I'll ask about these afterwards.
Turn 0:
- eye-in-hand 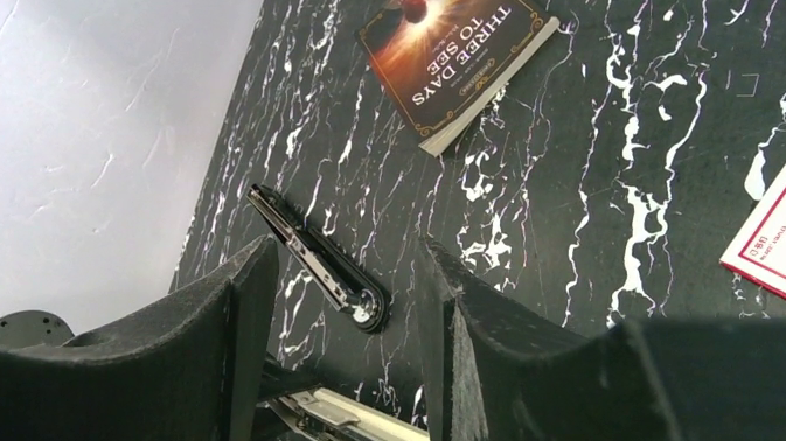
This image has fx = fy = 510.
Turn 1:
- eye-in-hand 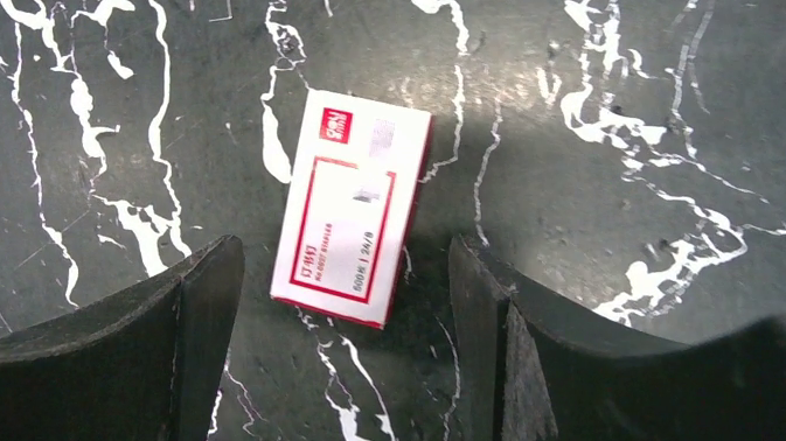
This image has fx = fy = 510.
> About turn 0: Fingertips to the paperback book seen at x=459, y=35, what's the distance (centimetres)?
roughly 34.8 cm
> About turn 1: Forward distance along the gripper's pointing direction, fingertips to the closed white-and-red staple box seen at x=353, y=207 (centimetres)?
The closed white-and-red staple box seen at x=353, y=207 is 1.5 cm ahead.
